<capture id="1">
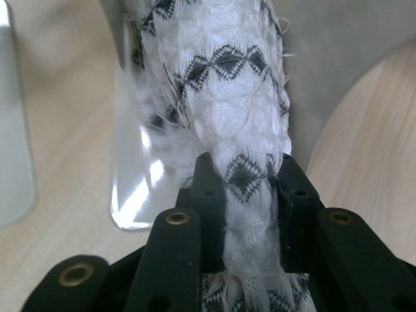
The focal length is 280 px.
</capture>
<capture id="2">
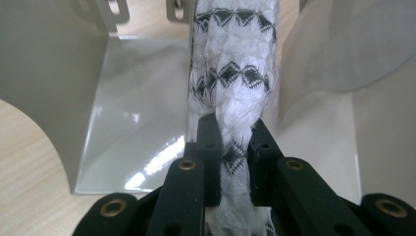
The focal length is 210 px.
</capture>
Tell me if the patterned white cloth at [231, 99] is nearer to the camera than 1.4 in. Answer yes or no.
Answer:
no
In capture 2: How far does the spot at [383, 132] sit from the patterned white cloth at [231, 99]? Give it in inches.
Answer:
5.6 in
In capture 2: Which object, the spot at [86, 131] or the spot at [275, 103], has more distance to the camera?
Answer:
the spot at [275, 103]
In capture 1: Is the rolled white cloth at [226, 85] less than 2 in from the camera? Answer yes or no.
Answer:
no
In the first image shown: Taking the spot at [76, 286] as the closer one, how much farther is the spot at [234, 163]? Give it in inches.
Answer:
1.2 in
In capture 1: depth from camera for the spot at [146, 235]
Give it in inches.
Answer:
4.9 in
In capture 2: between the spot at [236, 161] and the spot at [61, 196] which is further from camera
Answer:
the spot at [61, 196]
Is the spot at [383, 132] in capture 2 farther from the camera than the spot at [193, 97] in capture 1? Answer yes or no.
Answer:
yes
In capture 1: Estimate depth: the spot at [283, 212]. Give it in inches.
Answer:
3.1 in
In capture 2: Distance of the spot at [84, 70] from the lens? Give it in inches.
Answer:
6.0 in
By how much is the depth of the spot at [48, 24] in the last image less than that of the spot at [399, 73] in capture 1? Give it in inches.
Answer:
2.1 in
